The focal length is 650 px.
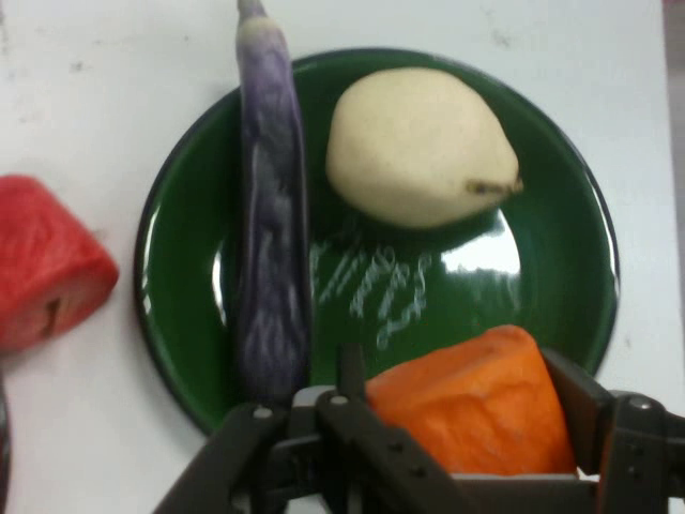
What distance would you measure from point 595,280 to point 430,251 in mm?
78

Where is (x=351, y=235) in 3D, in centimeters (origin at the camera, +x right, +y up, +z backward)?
(0.4, 1.1, -32.9)

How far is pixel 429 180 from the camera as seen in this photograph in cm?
28.0

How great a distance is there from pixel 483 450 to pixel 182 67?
287 millimetres

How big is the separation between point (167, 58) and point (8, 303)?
0.166 metres

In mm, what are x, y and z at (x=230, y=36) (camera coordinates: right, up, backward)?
(-63, 123, -365)

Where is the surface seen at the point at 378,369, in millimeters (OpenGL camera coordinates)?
(17, -54, -309)

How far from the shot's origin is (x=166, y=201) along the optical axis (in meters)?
0.305

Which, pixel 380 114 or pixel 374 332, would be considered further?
pixel 374 332

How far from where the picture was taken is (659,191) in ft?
1.113

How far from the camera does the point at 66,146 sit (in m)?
0.347

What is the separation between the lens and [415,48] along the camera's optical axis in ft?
1.187

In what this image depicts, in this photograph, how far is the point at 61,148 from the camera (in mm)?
347

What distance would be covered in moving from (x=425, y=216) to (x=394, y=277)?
4.0 centimetres

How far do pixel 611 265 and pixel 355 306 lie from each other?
12.0cm

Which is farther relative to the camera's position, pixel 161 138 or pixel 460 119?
pixel 161 138

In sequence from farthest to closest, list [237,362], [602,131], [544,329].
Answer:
[602,131] > [544,329] > [237,362]

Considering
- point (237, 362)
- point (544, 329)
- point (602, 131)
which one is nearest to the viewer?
point (237, 362)

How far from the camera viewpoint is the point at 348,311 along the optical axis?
319 millimetres

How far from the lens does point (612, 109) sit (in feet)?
1.153

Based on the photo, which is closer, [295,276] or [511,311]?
[295,276]

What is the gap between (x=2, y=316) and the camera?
263mm

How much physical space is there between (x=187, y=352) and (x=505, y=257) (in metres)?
0.161
